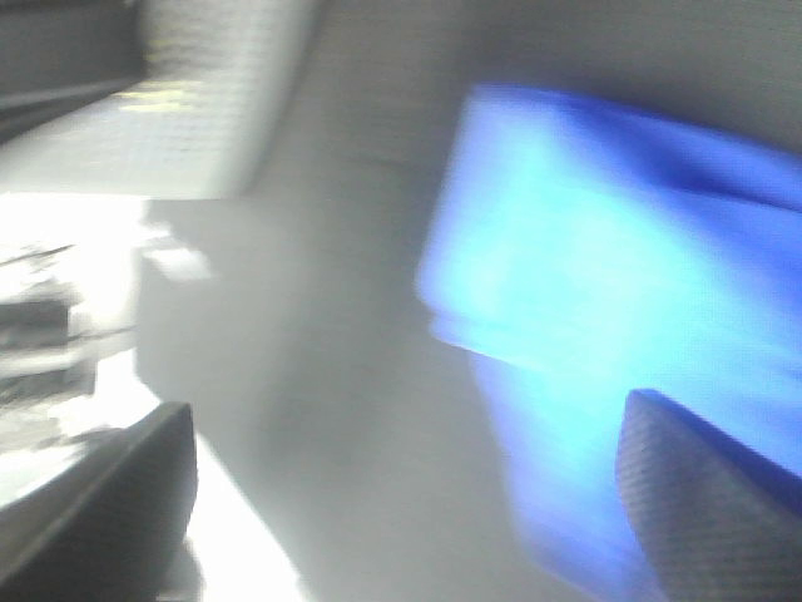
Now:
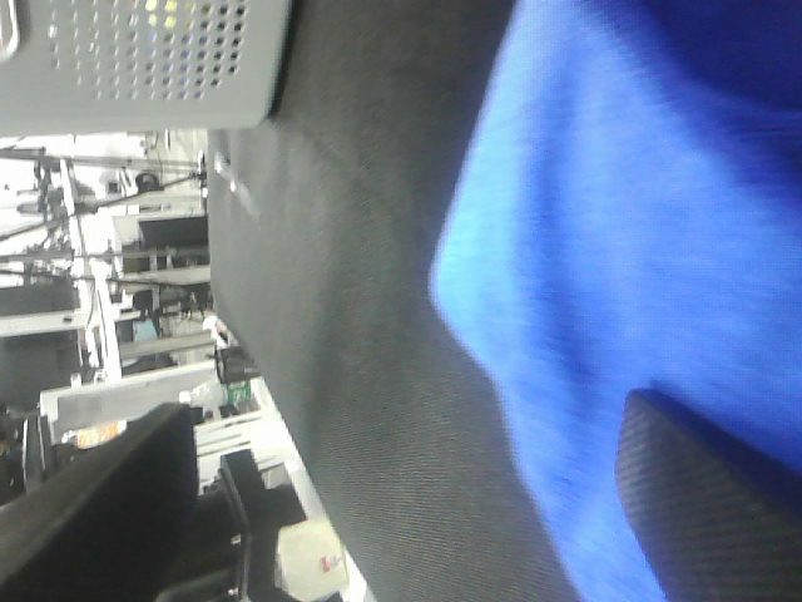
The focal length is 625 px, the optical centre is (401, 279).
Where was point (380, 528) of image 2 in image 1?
[358, 540]
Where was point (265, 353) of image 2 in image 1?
[220, 407]
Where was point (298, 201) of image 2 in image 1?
[281, 267]
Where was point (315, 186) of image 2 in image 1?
[302, 253]
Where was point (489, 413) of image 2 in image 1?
[477, 412]
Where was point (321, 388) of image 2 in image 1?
[294, 427]
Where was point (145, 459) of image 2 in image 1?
on the gripper
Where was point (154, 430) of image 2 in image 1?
on the gripper
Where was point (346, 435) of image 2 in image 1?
[323, 465]
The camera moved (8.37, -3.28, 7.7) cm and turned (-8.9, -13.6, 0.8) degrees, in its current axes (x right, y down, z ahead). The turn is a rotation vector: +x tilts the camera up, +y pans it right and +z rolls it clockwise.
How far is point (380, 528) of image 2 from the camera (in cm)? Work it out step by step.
Match in image 1: (358, 540)
Lens distortion: small
With the camera's turn undone = (358, 540) rotated by (8.9, 13.6, -0.8) degrees = (509, 434)
Parallax in x = 509 − 380 = 129 px
Pixels from centre = 509 − 401 = 108 px
Depth = (focal length × move right − pixels from centre × move ahead) ÷ parallax = (625 × 8.37 − 108 × 7.7) ÷ 129 = (5231.25 − 831.6) ÷ 129 = 4399.65 ÷ 129 = 34.1 cm
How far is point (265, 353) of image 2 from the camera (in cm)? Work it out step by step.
Match in image 1: (220, 407)
Lens distortion: small
With the camera's turn undone = (220, 407) rotated by (8.9, 13.6, -0.8) degrees = (376, 306)
Parallax in x = 376 − 265 = 111 px
Pixels from centre = 376 − 401 = -25 px
Depth = (focal length × move right − pixels from centre × move ahead) ÷ parallax = (625 × 8.37 − (-25) × 7.7) ÷ 111 = (5231.25 − (-192.5)) ÷ 111 = 5423.75 ÷ 111 = 48.9 cm
